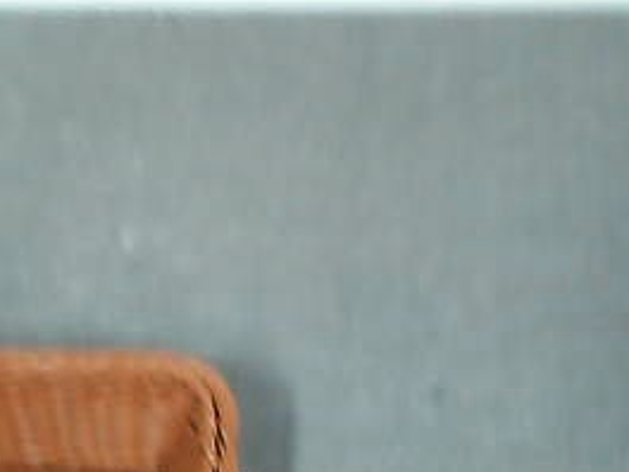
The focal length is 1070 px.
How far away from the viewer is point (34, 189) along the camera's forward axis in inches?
24.41

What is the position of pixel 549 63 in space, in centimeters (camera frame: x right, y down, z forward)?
(14.2, -10.5, 67.5)

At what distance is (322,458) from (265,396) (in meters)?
0.045

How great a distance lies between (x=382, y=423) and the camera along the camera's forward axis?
0.521 metres

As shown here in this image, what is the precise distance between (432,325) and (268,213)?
0.116m

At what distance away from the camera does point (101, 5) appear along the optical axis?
71.6 centimetres

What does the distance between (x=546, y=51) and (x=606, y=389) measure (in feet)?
0.788

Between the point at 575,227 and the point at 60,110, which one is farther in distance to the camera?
the point at 60,110

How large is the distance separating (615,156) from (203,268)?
243 mm

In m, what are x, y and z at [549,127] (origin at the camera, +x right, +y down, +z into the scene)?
(0.136, -0.063, 0.643)

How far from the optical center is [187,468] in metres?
0.468

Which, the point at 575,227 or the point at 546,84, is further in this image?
the point at 546,84

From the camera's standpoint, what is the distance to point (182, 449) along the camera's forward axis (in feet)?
1.556

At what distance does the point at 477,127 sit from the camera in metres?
0.644

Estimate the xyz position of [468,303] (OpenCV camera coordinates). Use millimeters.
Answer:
(80, 36, 566)

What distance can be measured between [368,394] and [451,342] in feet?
0.175

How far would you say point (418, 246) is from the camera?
59.0cm

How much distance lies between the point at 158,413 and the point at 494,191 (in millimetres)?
244

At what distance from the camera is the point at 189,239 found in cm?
59.6

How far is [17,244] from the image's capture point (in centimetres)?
59.4
